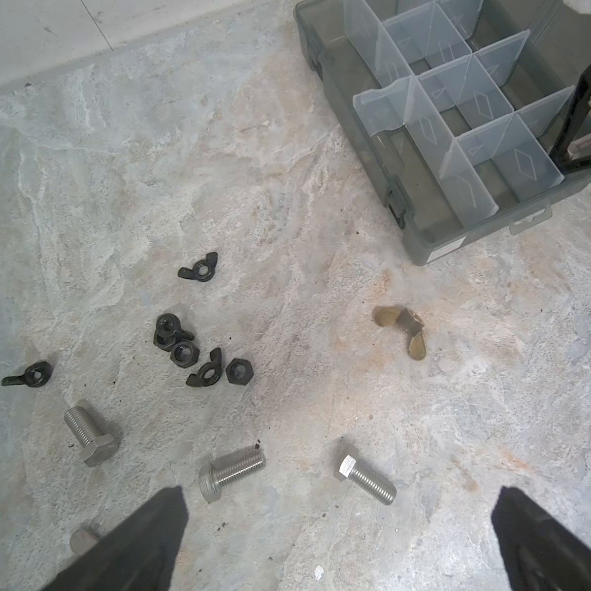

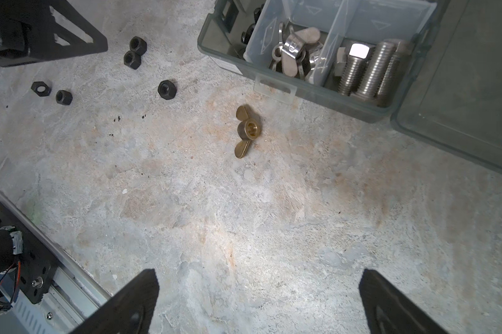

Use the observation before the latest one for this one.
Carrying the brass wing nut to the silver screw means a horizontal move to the left in the frame.
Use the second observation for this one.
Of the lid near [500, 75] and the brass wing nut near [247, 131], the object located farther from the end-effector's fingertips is the lid.
